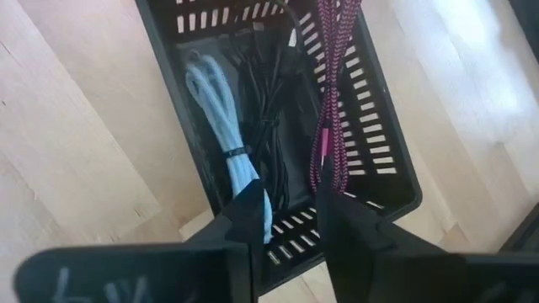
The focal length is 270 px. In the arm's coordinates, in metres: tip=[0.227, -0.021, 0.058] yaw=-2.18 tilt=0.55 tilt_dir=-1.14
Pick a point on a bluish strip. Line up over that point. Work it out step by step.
Bluish strip: at (221, 109)
Where the gripper would land: (252, 190)
Offset right in the picture ≈ -0.026 m
Offset up in the picture ≈ 0.043 m
Picture right, in the arm's axes = (cos(yaw), sin(yaw)) = (cos(-2.18), sin(-2.18)) = (-0.572, -0.820)
Picture up, in the arm's axes = (-sin(yaw), cos(yaw)) = (0.820, -0.572)
Move = offset right * picture right + offset up * picture up = -0.026 * (-0.572, -0.820) + 0.043 * (0.820, -0.572) = (0.050, -0.003) m
New position = tip + move = (0.227, -0.021) + (0.050, -0.003) = (0.277, -0.024) m
Distance to move = sqrt(0.050^2 + (-0.003)^2) = 0.050 m
Lined up before the move (within 0.02 m)? 0.050 >= 0.02, so no
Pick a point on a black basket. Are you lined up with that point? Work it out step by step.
Black basket: at (278, 109)
Where the gripper would land: (252, 190)
Offset right in the picture ≈ 0.014 m
Offset up in the picture ≈ 0.053 m
Picture right, in the arm's axes = (cos(yaw), sin(yaw)) = (cos(-2.18), sin(-2.18)) = (-0.572, -0.820)
Picture up, in the arm's axes = (-sin(yaw), cos(yaw)) = (0.820, -0.572)
Move = offset right * picture right + offset up * picture up = 0.014 * (-0.572, -0.820) + 0.053 * (0.820, -0.572) = (0.035, -0.042) m
New position = tip + move = (0.227, -0.021) + (0.035, -0.042) = (0.262, -0.063) m
Distance to move = sqrt(0.035^2 + (-0.042)^2) = 0.055 m
Lined up (within 0.02 m)? 0.055 >= 0.02, so no
